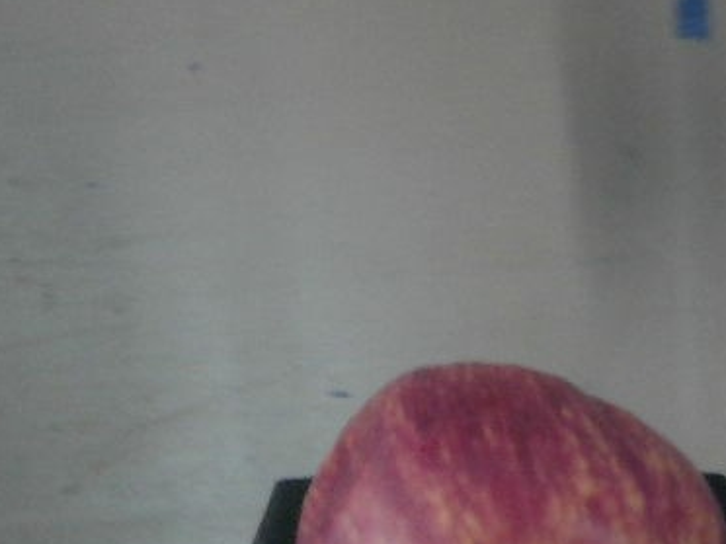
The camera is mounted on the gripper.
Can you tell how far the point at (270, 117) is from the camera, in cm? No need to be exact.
It's roughly 28 cm from the lens.

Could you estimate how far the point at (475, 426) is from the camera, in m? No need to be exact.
That's 0.12 m.

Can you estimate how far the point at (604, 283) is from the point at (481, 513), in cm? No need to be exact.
They're about 18 cm apart.

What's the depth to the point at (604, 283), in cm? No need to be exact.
Maybe 28 cm.

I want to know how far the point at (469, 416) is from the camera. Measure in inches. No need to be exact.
Roughly 5 in.

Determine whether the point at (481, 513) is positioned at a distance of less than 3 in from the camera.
Nope.

